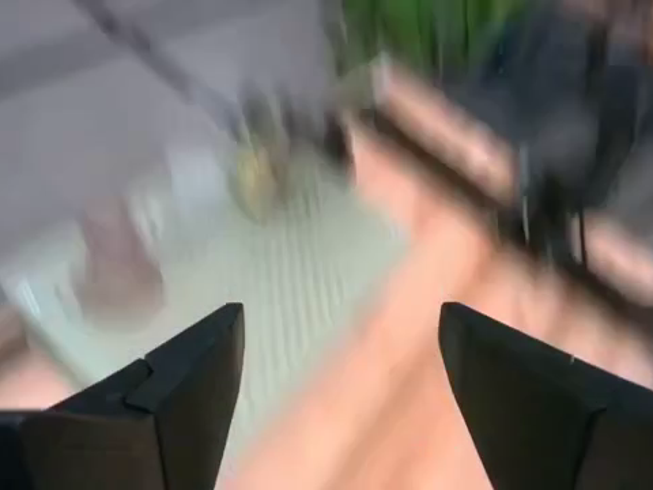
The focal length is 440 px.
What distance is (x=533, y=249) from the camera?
752 millimetres

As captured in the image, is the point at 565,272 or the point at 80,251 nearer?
the point at 80,251

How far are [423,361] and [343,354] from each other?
0.399 feet

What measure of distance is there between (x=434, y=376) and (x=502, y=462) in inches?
22.54

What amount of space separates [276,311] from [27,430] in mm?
392

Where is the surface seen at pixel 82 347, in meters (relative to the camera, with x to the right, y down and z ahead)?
(-0.190, 0.080, 0.331)

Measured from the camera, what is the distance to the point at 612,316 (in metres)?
0.747

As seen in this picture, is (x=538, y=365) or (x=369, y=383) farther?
(x=369, y=383)

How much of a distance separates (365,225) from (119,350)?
30.5 cm

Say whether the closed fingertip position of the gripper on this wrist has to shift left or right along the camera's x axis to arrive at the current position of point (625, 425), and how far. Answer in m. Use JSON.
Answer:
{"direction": "right", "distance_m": 0.032}

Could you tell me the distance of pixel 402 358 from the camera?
622 millimetres

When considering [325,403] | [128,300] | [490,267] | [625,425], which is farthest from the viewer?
[490,267]

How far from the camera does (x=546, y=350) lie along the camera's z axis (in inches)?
3.13

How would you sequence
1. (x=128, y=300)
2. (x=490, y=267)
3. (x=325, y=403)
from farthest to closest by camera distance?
(x=490, y=267)
(x=325, y=403)
(x=128, y=300)

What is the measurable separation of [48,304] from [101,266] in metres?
0.050

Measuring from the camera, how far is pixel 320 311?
1.441 feet

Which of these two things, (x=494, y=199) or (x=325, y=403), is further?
(x=494, y=199)

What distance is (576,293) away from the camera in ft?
2.471

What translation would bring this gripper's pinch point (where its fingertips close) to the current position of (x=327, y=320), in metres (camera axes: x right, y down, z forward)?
(-0.005, 0.054, 0.324)

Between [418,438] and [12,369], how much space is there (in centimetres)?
47.0

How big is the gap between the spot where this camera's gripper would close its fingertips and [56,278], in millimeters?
332

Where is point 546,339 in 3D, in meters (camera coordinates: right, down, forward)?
(0.327, 0.141, 0.669)

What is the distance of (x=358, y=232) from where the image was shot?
52.4 cm

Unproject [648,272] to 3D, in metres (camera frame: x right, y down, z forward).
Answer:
(0.582, 0.051, 0.819)

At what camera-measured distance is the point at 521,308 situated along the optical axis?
0.693 metres

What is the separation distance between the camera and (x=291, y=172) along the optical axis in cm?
42.5

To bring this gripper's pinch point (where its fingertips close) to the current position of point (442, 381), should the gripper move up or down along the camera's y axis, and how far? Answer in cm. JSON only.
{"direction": "down", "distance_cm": 17.1}
